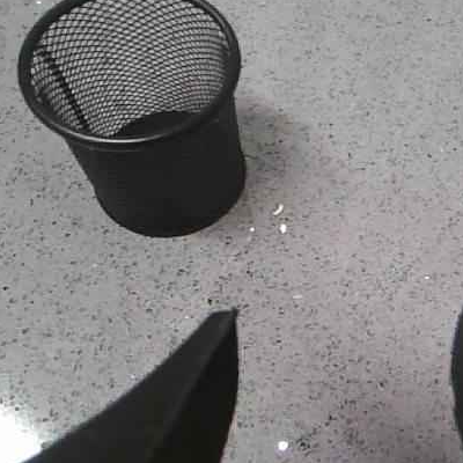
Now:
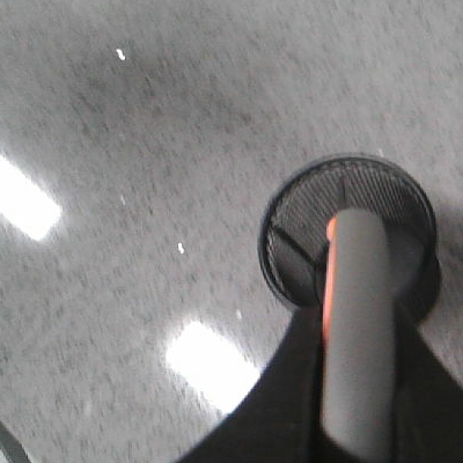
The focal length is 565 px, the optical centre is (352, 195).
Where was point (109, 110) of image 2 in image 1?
out of view
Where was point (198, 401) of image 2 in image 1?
out of view
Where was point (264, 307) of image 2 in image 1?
[26, 191]
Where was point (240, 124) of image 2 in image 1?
[20, 3]
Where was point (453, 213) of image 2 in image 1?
[262, 109]
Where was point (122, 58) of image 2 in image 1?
out of view
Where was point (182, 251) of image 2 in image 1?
out of view
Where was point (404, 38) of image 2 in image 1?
out of view
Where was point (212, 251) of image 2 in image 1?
out of view
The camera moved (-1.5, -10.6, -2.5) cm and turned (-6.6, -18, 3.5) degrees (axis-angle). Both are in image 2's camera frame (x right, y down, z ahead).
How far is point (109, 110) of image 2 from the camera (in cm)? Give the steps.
Match in image 1: out of view, so can't triangulate
Depth ≈ 45.7 cm
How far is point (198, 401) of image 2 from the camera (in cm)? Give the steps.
Match in image 1: out of view, so can't triangulate
Depth ≈ 35.8 cm
